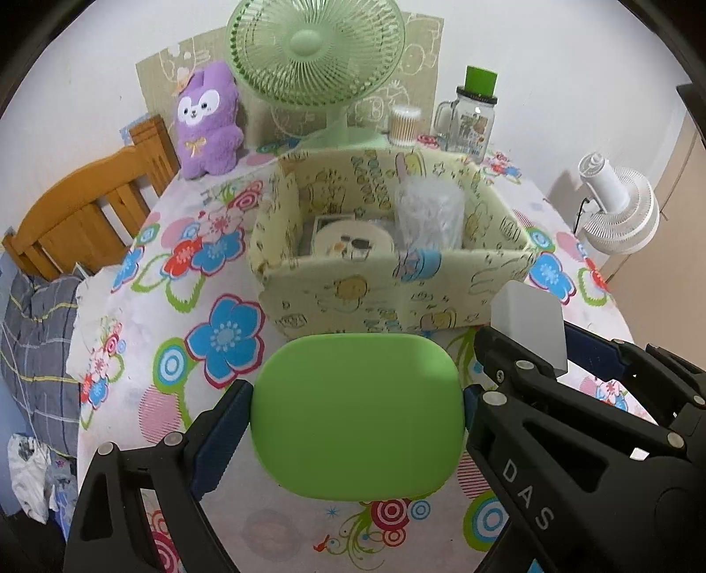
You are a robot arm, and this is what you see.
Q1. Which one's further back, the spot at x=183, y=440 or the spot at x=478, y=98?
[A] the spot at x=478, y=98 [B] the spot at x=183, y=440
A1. [A]

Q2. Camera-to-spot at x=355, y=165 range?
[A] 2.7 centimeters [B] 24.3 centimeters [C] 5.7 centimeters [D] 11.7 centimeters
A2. [B]

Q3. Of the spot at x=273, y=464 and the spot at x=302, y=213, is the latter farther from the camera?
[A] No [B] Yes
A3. [B]

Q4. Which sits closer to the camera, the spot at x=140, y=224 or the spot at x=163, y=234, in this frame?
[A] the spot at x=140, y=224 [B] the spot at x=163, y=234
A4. [B]

